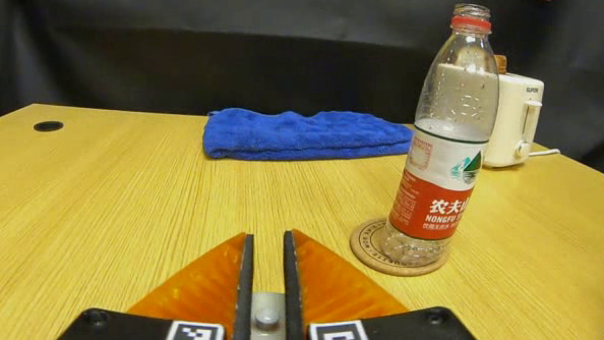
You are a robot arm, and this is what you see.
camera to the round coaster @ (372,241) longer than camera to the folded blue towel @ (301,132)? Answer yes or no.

No

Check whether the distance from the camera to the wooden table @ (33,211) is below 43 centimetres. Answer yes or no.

Yes

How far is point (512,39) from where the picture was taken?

55.0 centimetres

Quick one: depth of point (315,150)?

44.0 centimetres

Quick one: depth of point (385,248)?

25.2 centimetres

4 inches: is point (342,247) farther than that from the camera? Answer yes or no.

Yes

